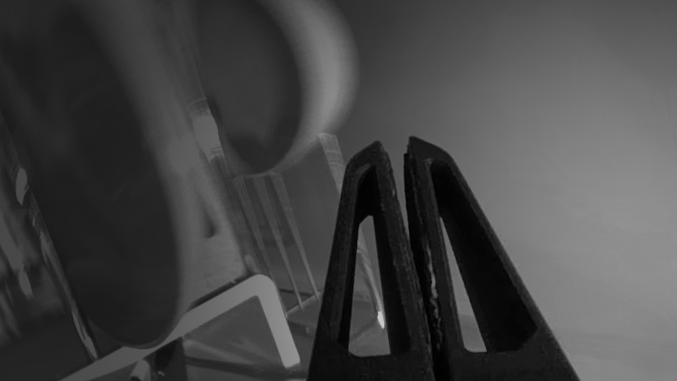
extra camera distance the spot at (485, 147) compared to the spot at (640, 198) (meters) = 0.08
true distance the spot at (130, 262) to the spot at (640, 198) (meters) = 0.30
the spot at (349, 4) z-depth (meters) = 0.51
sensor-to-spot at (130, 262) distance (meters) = 0.31
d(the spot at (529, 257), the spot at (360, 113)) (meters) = 0.19
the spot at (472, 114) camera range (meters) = 0.46
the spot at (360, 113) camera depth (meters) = 0.55
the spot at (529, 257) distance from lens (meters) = 0.46
